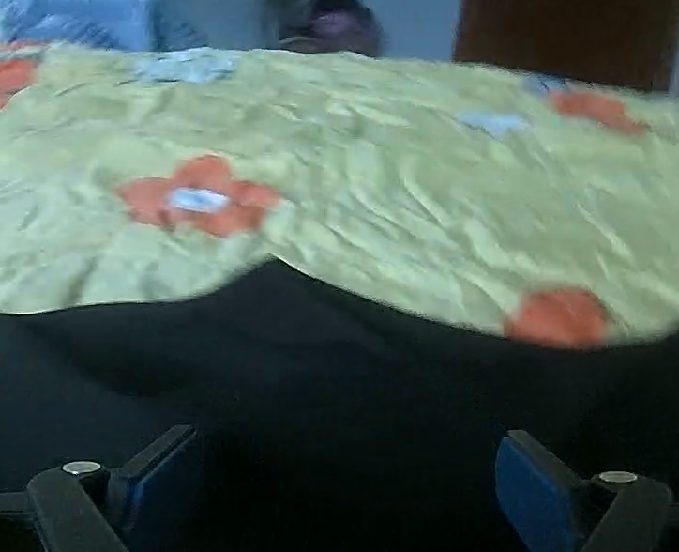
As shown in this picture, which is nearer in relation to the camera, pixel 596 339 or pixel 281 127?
pixel 596 339

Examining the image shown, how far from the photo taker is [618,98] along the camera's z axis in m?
0.696

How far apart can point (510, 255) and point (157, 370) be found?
0.210 meters

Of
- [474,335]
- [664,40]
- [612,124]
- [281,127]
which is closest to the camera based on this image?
[474,335]

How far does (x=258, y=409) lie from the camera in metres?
0.210

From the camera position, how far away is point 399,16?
2.421 meters

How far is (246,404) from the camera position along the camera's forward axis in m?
0.212

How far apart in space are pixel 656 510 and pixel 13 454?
171 millimetres

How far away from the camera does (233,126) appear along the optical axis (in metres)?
0.495

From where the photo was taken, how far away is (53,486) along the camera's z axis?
0.093m

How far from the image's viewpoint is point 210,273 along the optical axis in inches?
12.60

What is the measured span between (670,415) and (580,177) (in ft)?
0.919

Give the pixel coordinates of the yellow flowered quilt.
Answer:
[369, 191]

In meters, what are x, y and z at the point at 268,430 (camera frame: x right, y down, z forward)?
(-0.021, 0.045, 0.202)

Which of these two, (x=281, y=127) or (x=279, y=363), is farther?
(x=281, y=127)

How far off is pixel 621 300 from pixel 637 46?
8.105 ft

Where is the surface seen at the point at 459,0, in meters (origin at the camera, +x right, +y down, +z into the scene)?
(0.433, -1.009, 2.404)

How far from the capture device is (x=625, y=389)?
0.234 metres
